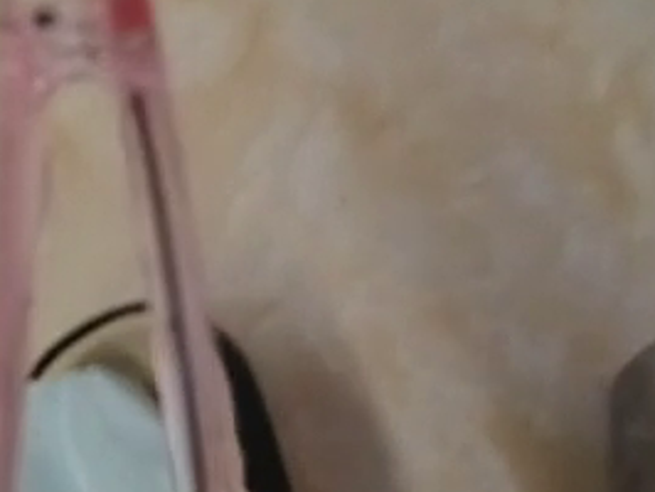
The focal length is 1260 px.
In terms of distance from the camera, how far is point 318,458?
0.265 metres

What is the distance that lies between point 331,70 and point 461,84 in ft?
0.109

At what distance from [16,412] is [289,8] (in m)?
0.124

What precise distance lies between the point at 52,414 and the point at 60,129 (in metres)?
0.072

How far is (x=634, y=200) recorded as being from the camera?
0.310 metres

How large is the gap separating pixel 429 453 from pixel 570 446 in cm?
3.3

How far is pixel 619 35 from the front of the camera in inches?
13.01

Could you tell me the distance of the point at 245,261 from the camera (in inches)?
11.04

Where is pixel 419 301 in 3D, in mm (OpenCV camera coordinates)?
(21, 13, 286)

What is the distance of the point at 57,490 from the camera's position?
240 mm

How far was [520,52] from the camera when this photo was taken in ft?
1.052

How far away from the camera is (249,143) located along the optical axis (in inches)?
11.52

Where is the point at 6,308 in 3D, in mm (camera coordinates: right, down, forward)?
(-69, 13, 263)

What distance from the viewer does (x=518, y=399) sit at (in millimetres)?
281

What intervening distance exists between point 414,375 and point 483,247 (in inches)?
1.47

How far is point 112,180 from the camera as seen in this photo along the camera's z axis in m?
0.281

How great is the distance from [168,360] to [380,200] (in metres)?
0.076

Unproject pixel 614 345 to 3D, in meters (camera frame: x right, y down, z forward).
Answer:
(0.067, 0.023, 0.292)
